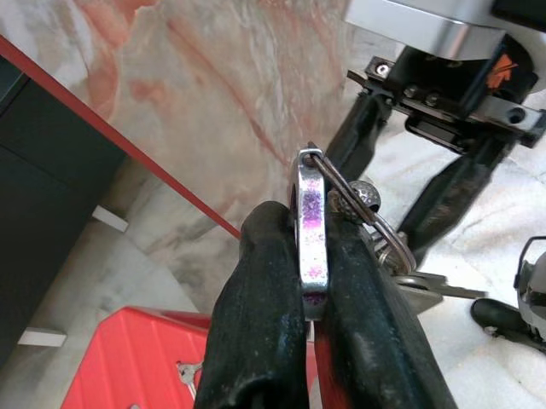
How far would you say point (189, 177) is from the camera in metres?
0.367

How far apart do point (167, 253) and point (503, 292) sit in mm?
876

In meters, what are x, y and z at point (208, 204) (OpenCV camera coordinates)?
(-0.076, -0.001, 0.397)

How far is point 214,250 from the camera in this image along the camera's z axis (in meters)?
1.003

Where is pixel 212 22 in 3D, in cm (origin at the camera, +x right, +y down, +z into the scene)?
(-7.3, -21.1, 39.7)

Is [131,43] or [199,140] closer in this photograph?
[131,43]

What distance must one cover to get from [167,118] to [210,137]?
0.234 ft

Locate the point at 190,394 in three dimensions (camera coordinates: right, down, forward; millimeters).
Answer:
(-111, 249, 454)

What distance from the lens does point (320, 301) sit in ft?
0.217

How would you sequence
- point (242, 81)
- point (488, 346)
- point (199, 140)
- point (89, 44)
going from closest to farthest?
point (89, 44), point (199, 140), point (242, 81), point (488, 346)

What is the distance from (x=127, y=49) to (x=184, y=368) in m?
0.396

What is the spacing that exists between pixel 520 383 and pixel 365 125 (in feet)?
2.526

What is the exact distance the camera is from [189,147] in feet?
1.202

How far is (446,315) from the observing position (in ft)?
2.479

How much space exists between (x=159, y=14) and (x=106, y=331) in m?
0.463

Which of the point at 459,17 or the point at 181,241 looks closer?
the point at 459,17

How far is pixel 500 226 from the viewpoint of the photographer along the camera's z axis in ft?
2.652

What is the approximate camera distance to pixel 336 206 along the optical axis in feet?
0.282

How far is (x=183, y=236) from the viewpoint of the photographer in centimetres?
106.2

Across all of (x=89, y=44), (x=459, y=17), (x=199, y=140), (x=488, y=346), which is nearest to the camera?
(x=459, y=17)

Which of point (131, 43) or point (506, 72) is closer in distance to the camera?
point (506, 72)

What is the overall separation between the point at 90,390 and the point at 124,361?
0.064 metres

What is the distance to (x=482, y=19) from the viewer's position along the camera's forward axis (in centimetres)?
9.6
